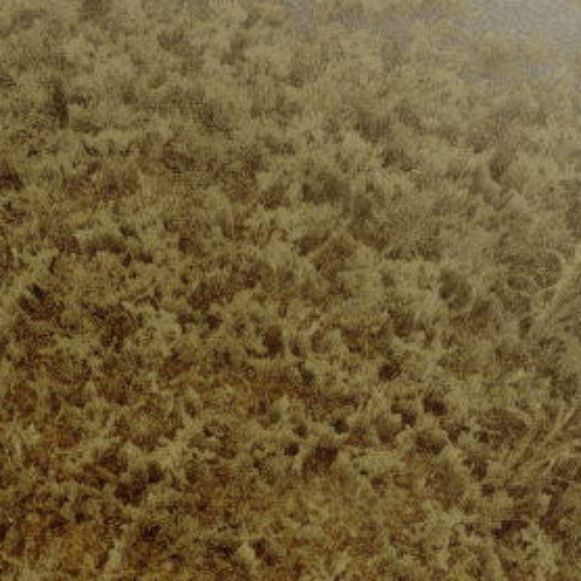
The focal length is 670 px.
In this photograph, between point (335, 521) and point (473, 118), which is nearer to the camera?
point (335, 521)

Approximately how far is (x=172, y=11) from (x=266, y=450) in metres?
5.54

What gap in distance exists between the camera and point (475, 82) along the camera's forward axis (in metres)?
8.25

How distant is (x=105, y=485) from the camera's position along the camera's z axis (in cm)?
452

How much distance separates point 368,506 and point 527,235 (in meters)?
3.05

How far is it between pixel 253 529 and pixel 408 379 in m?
1.80

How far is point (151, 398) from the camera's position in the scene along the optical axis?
5348 millimetres

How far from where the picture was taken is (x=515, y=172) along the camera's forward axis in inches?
287

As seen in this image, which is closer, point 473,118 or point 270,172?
point 270,172

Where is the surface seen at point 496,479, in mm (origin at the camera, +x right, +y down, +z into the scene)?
(1503, 1404, 5208)

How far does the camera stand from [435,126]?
24.8ft

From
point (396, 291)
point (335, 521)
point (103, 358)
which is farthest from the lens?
point (396, 291)

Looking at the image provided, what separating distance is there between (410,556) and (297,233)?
9.20 feet

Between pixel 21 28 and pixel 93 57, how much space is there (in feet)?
3.80

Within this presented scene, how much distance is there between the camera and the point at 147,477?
15.6 ft

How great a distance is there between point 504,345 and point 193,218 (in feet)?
9.99

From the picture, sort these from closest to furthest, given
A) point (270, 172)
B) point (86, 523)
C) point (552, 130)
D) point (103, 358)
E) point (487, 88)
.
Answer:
point (86, 523)
point (103, 358)
point (270, 172)
point (552, 130)
point (487, 88)

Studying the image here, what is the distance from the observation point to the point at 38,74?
6.79 meters

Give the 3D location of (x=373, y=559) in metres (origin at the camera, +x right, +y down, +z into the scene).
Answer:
(0.55, 1.88, 4.82)

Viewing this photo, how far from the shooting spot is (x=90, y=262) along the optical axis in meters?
5.73

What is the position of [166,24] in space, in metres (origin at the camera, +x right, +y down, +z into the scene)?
(-1.49, -3.14, 7.70)

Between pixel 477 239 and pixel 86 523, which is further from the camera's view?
pixel 477 239

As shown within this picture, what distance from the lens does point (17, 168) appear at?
20.2 ft
